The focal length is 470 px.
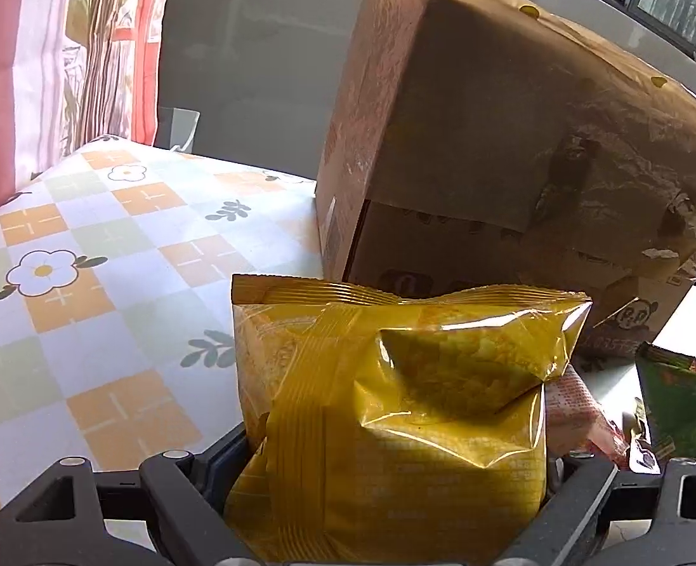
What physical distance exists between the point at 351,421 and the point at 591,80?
0.741 feet

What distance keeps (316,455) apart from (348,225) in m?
0.21

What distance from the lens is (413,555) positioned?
0.09 metres

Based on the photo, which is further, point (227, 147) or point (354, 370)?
point (227, 147)

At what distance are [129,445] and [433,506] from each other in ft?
0.57

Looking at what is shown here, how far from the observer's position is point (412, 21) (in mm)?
213

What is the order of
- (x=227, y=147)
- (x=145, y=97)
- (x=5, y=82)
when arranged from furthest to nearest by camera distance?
1. (x=227, y=147)
2. (x=145, y=97)
3. (x=5, y=82)

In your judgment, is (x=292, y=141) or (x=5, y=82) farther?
(x=292, y=141)

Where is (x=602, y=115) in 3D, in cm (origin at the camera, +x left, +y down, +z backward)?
(-14.2, -9.8, -23.0)

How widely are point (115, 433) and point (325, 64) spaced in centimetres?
135.7

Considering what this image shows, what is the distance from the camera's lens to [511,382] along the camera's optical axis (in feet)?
0.33

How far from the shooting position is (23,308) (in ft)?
0.84

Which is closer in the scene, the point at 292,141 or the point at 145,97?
the point at 145,97

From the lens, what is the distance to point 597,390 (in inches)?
12.95

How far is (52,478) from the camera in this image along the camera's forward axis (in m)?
0.08

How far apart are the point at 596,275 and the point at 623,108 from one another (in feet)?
0.39

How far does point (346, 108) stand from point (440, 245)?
0.14 m

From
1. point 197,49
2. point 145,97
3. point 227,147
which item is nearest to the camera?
point 145,97

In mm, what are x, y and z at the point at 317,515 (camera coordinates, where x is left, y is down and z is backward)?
(7, 50, -95)

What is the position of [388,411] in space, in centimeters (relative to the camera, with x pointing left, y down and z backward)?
(-0.8, 2.7, -9.6)

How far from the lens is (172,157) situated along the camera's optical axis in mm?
487

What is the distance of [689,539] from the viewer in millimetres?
52

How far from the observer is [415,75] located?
0.22m
